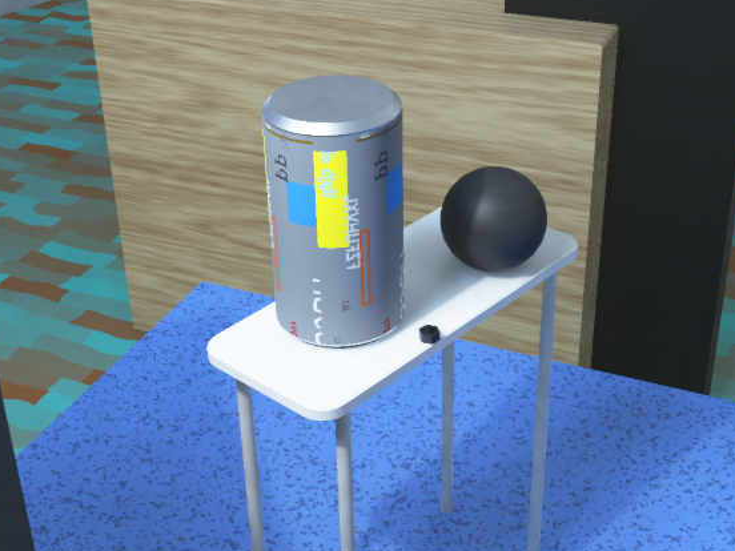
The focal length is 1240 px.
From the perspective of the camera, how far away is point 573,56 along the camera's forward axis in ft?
5.210

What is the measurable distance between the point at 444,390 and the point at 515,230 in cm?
18.8

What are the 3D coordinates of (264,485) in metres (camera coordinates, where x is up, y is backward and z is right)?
(-0.150, -0.885, -0.074)

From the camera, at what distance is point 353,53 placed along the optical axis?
1.716m

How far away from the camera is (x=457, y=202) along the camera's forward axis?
654 millimetres

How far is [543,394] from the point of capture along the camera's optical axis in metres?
0.746

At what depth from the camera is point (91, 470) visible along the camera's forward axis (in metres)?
0.901

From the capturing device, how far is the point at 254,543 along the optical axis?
70.2 cm

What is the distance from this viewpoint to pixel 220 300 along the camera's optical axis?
1101 mm

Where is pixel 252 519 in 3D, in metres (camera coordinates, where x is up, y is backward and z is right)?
(-0.137, -0.693, -0.064)

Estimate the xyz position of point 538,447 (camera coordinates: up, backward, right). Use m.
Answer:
(-0.105, -0.766, 0.104)

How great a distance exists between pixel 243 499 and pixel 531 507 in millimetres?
207

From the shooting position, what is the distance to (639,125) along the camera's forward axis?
1.684 m

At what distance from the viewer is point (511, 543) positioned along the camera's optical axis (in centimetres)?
83.1
